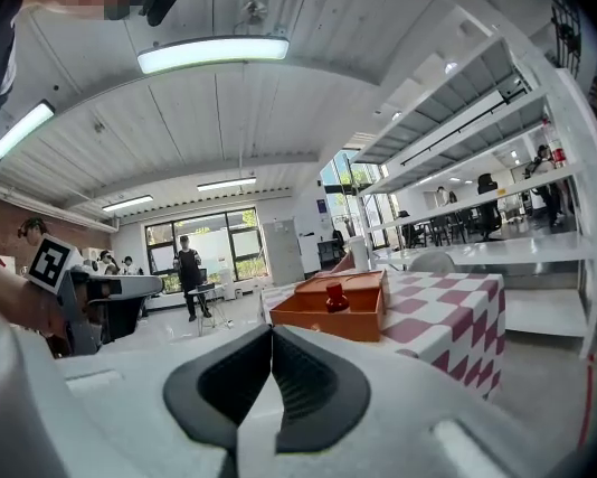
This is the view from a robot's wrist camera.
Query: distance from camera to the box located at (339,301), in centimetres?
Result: About 31.2 centimetres
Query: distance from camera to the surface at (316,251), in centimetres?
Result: About 460.3 centimetres
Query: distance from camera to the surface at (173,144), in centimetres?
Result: About 195.8 centimetres
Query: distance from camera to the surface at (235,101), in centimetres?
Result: About 165.6 centimetres
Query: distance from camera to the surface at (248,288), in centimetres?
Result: About 433.5 centimetres
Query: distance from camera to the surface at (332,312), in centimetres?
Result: About 31.3 centimetres
